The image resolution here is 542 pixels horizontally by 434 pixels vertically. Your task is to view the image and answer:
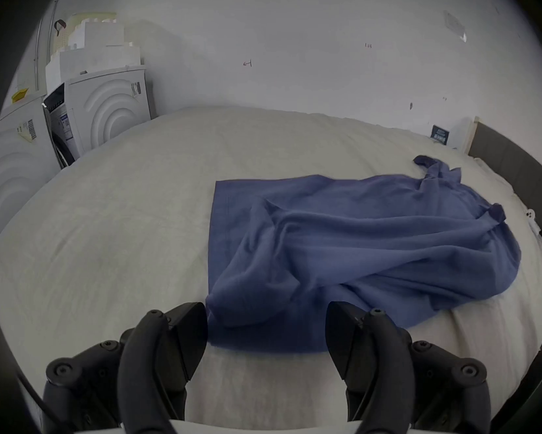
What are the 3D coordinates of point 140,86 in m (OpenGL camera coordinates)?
(-0.725, 0.741, -0.705)

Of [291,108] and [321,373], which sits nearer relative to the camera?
[321,373]

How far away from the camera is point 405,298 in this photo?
0.436ft

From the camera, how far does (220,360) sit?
97mm

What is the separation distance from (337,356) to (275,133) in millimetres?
465

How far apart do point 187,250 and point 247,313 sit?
8.6 cm

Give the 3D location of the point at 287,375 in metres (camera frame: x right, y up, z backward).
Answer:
(0.013, -0.111, -0.100)

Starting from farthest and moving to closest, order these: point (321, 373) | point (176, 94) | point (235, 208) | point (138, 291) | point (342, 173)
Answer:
point (176, 94) → point (342, 173) → point (235, 208) → point (138, 291) → point (321, 373)

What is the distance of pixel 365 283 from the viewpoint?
0.461 ft

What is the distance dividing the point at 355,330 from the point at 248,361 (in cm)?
8.1

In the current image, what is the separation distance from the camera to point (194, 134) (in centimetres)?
43.4

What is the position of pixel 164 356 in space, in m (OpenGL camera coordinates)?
(-0.043, -0.056, -0.053)

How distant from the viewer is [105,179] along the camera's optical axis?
267mm

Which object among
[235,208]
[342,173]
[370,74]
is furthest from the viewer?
[370,74]

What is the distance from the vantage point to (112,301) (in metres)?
0.112

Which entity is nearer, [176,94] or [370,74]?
[370,74]

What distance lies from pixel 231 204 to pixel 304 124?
0.466m

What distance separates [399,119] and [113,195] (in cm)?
134.8

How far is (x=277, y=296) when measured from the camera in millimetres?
125

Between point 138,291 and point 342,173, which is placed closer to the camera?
point 138,291

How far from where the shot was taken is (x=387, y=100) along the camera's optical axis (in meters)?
0.812

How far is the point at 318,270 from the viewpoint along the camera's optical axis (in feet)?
0.477

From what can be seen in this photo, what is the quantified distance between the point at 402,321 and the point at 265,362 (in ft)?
0.393
